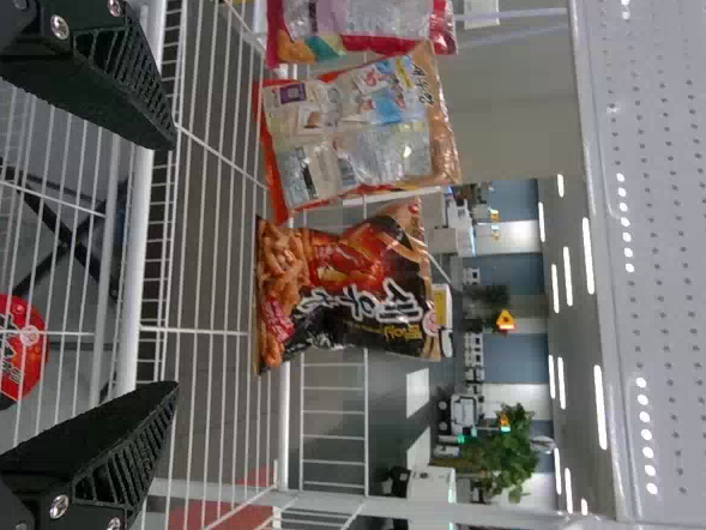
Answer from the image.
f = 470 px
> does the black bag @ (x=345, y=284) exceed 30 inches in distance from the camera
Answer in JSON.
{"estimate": false}
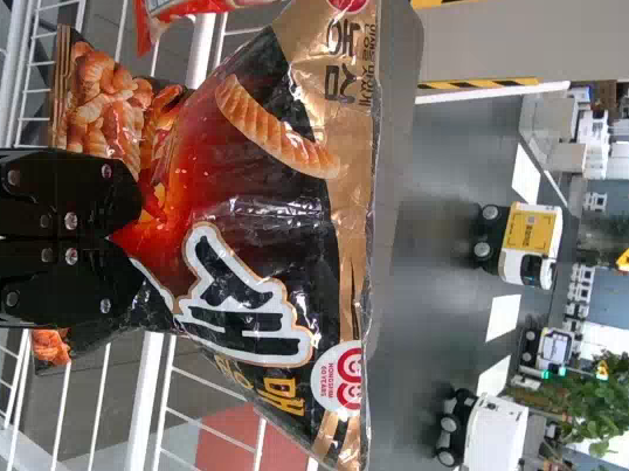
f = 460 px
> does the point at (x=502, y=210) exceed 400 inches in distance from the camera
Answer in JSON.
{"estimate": false}
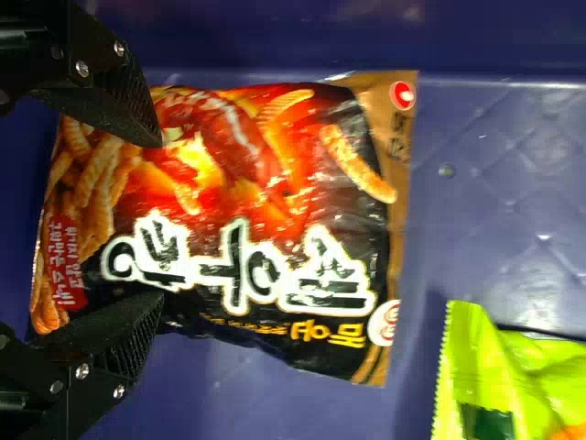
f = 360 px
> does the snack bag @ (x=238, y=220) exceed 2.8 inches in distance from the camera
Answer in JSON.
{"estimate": true}
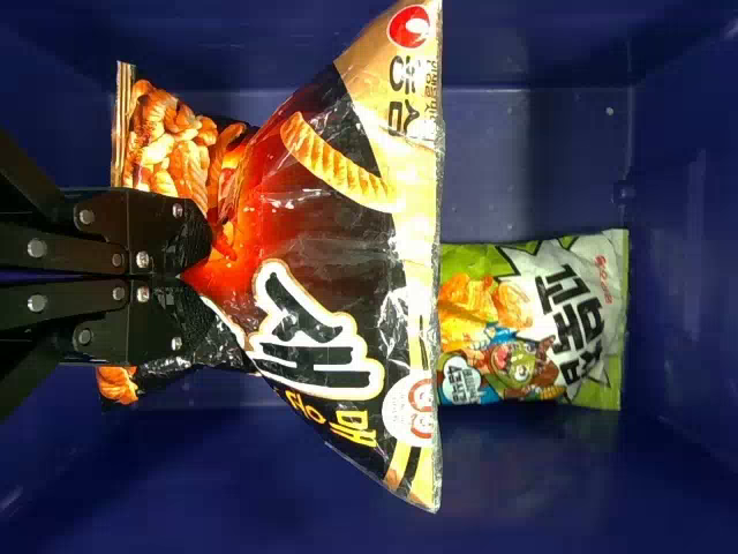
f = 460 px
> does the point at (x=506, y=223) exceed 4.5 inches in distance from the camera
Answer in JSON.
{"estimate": true}
